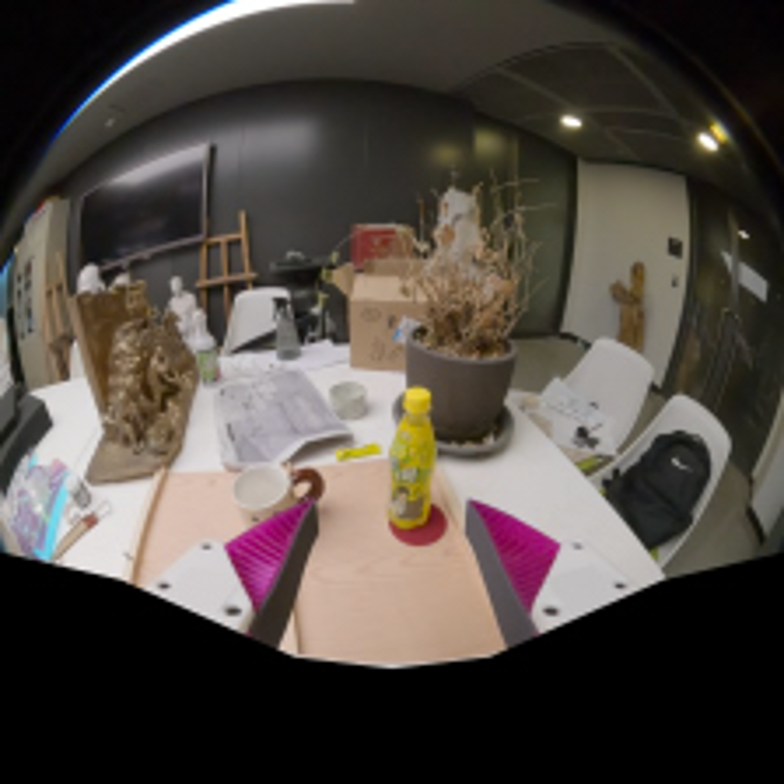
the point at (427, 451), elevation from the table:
16.1 cm
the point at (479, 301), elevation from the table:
27.9 cm
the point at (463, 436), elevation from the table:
3.2 cm
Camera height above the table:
41.0 cm
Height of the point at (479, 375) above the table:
17.7 cm
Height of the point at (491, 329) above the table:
24.1 cm
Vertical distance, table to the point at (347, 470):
0.0 cm
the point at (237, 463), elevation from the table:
3.1 cm
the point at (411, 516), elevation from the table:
4.4 cm
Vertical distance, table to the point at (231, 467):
2.1 cm
